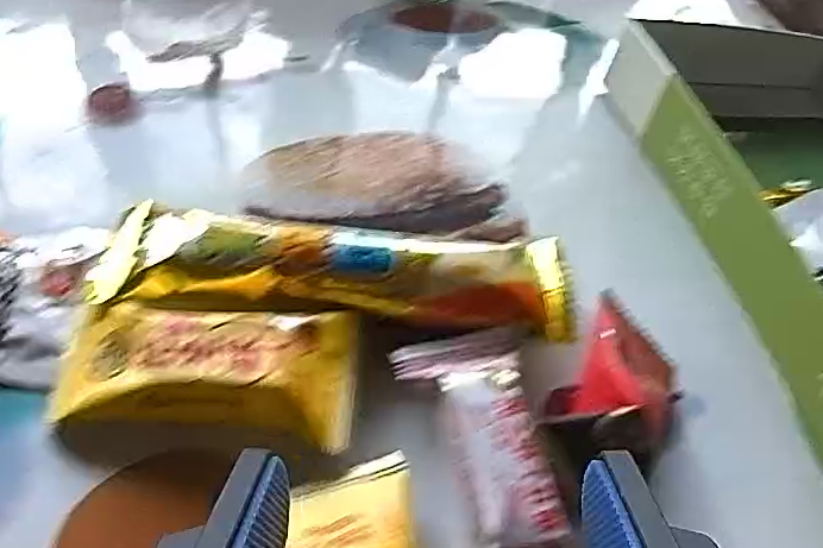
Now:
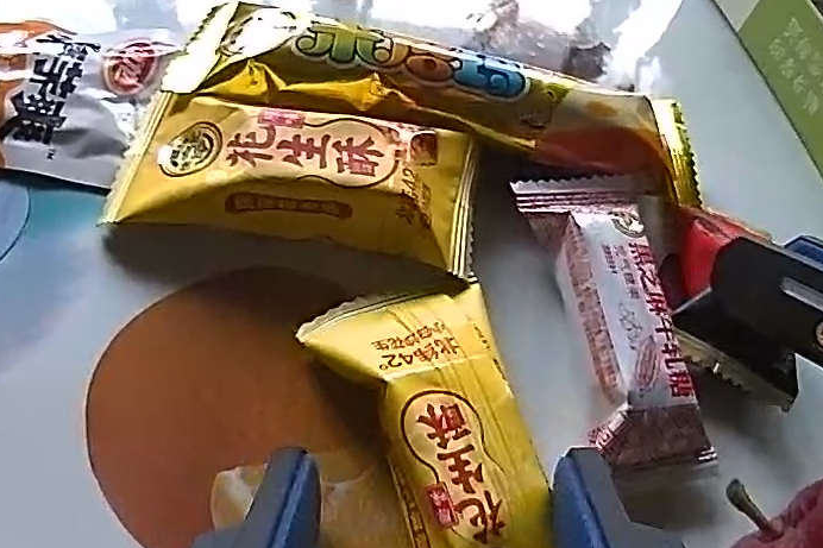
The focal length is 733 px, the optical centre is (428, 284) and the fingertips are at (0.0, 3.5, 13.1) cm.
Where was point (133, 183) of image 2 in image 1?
[67, 387]
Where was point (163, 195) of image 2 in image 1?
[91, 398]
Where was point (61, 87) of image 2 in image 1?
[4, 300]
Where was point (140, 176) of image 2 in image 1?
[72, 381]
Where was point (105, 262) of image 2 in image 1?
[53, 454]
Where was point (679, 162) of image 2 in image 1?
[557, 302]
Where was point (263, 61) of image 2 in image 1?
[168, 265]
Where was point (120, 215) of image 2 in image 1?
[60, 415]
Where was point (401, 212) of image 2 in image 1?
[283, 401]
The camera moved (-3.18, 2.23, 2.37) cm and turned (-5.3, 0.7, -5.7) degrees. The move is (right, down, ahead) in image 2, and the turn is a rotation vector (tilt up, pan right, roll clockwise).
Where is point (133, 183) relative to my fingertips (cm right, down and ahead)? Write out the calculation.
In image 1: (67, 387)
Lens distortion: too large to triangulate
Depth by eye ~ 14.5 cm
Right of the camera ~ -6.2 cm
Down from the camera ~ -2.1 cm
Offset = (right, down, depth) - fingertips = (-6.2, -2.1, 14.5) - (0.0, 3.5, 13.1) = (-6.2, -5.6, 1.4) cm
If I closed now, would that point be between the fingertips? no
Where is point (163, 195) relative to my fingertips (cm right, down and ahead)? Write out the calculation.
In image 1: (91, 398)
Lens distortion: too large to triangulate
Depth by eye ~ 14.1 cm
Right of the camera ~ -5.4 cm
Down from the camera ~ -1.8 cm
Offset = (right, down, depth) - fingertips = (-5.4, -1.8, 14.1) - (0.0, 3.5, 13.1) = (-5.4, -5.3, 1.0) cm
If I closed now, would that point be between the fingertips? no
